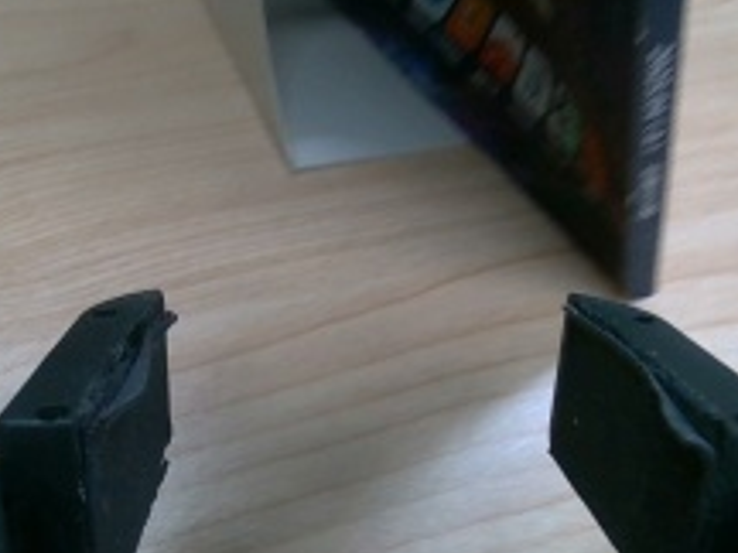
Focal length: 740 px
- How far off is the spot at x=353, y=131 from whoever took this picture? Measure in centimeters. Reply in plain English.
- The estimated depth of the spot at x=353, y=131 from the camera is 18.7 cm.
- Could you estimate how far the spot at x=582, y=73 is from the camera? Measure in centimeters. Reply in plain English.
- The depth of the spot at x=582, y=73 is 14.6 cm.
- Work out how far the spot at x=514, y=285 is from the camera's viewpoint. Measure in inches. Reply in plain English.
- In camera coordinates, the spot at x=514, y=285 has a depth of 6.6 in.
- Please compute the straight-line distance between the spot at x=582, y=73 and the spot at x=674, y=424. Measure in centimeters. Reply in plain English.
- The direct distance between the spot at x=582, y=73 and the spot at x=674, y=424 works out to 8.7 cm.
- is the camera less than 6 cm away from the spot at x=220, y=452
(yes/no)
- No.
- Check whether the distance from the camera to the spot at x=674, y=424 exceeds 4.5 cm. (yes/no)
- Yes.
